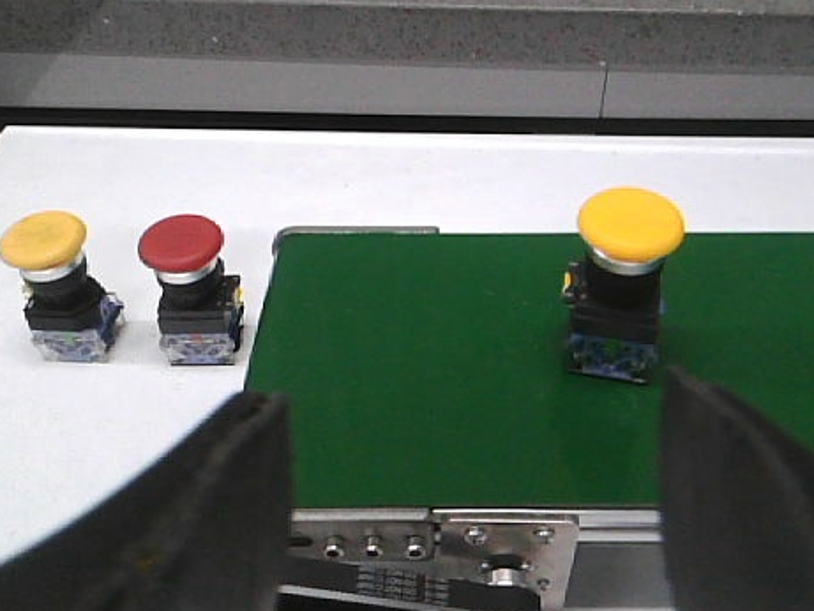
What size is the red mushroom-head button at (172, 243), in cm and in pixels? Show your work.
Real size ≈ 3.7 cm
Edge pixels: (140, 243), (223, 243)
Size in pixels = 223 - 140 = 83 px
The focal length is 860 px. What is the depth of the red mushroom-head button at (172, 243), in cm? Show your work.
Distance from the camera = focal length × real size / size in pixels = 860 × 3.7 / 83 = 38.3 cm
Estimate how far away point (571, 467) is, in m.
0.32
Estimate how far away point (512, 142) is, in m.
0.60
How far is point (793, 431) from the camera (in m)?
0.33
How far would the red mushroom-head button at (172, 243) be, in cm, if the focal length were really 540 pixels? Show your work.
Distance from the camera = focal length × real size / size in pixels = 540 × 3.7 / 83 = 24.1 cm
